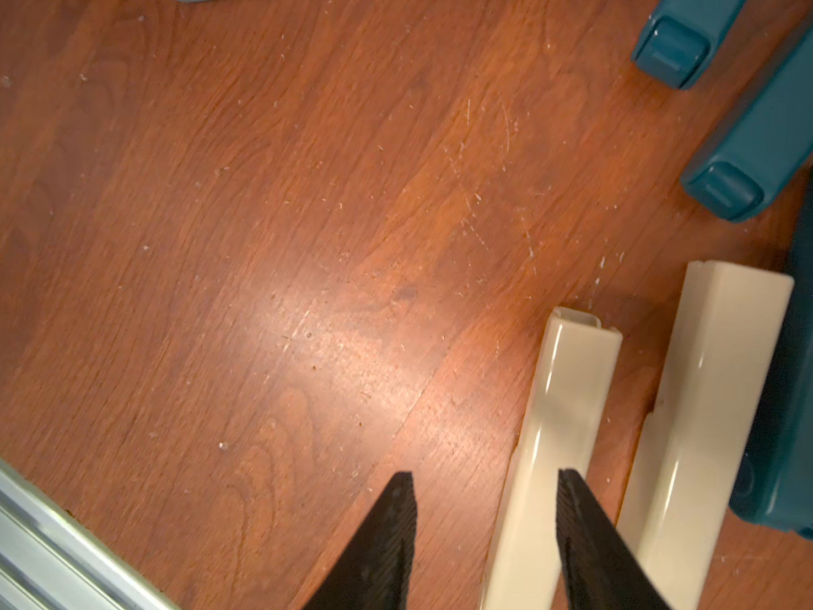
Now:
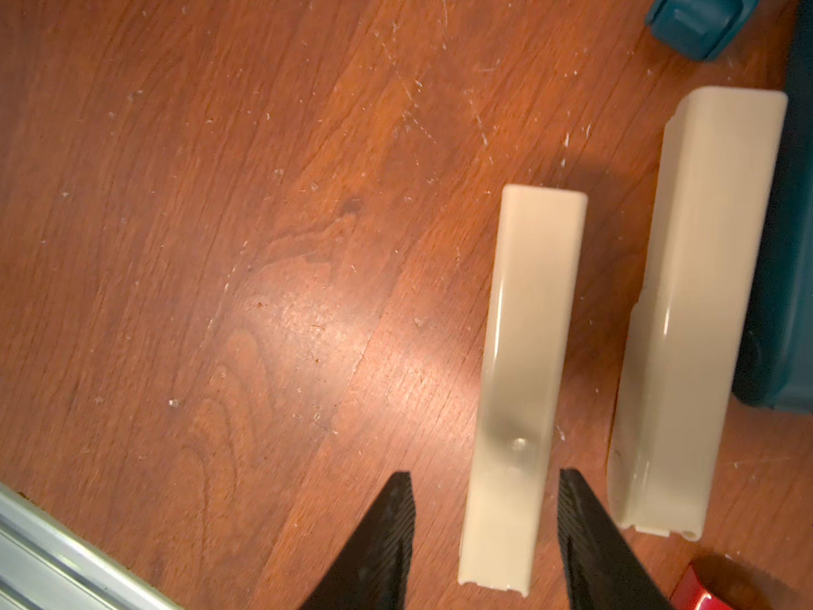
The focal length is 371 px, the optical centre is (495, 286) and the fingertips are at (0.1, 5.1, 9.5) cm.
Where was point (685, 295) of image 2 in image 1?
[697, 428]
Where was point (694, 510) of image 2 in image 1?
[690, 593]
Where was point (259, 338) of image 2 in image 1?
[310, 398]
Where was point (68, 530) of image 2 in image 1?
[108, 550]
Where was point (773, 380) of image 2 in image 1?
[763, 502]
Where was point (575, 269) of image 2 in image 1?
[607, 396]
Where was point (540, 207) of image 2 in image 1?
[582, 341]
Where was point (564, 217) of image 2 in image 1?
[603, 352]
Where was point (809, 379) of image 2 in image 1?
[793, 505]
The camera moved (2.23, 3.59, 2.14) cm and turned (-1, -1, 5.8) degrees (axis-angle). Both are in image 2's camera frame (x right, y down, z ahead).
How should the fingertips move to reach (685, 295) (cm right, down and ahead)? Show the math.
Same point in image 1: (697, 428)
Lens distortion: small, but non-square pixels can throw off triangulation
Depth: about 11.5 cm
Right of the camera = (x - centre x) * depth / focal length = (685 - 495) * 11.5 / 371 = 5.9 cm
Down from the camera = (y - centre y) * depth / focal length = (295 - 286) * 11.5 / 371 = 0.3 cm
From the fingertips = (right, down, depth) - fingertips = (5.9, 0.3, 11.5) - (0.1, 5.1, 9.5) = (5.8, -4.8, 2.0) cm
Between the fingers? no
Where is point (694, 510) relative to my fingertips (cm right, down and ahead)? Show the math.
Same point in image 1: (690, 593)
Lens distortion: small, but non-square pixels can throw off triangulation
Depth: about 12.3 cm
Right of the camera: about 6.6 cm
Down from the camera: about 6.9 cm
From the fingertips = (right, down, depth) - fingertips = (6.6, 6.9, 12.3) - (0.1, 5.1, 9.5) = (6.5, 1.8, 2.8) cm
Between the fingers? no
